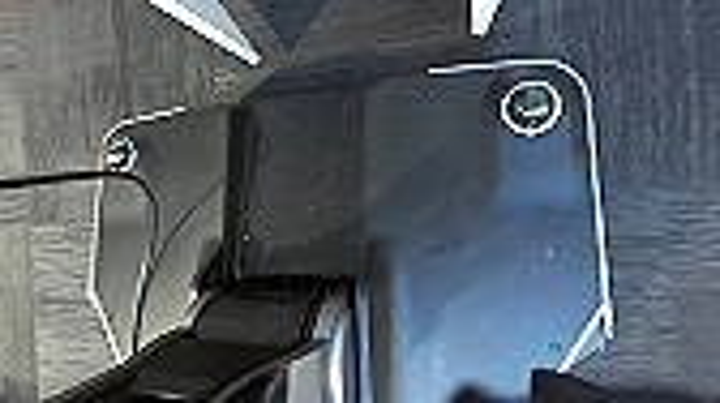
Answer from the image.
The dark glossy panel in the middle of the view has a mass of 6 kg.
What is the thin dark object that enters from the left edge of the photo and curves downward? It looks like a thin black cable.
Say the depth of the spot at 520,199. Roughly is fine. Tell me briefly. Looks like 38 centimetres.
Let me know whether the spot at 66,345 is farther from the camera than 80 centimetres. Yes.
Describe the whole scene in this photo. A dark, glossy panel-like object with bright edges fills the middle of the view, with a bluish sheen on its right side. Behind it is a grey surface with a wood-grain look, and black mechanical-looking parts appear at the bottom. Pointed white shapes are visible along the top edge.
Ranking the grey floor located at 53,117 and the spot at 426,199 by distance from the camera, which comes out farther? Tell me briefly. Looks like the grey floor located at 53,117.
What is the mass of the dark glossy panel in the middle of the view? 6 kg
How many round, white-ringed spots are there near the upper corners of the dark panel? Two
Figure out whether the spot at 670,340 or the spot at 392,272 is nearer the camera. Tell me briefly. That's the spot at 392,272.
